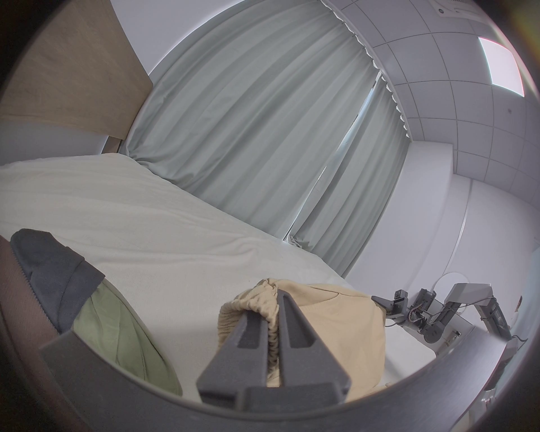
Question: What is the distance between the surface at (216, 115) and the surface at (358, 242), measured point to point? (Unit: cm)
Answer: 212.4 cm.

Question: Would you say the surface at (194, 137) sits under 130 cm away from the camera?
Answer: Yes.

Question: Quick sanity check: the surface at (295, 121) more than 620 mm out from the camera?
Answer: Yes.

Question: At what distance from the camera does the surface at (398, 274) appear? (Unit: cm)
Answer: 145.2 cm.

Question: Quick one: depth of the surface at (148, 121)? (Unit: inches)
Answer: 24.7 in.

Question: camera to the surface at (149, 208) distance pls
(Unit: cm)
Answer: 38.2 cm.

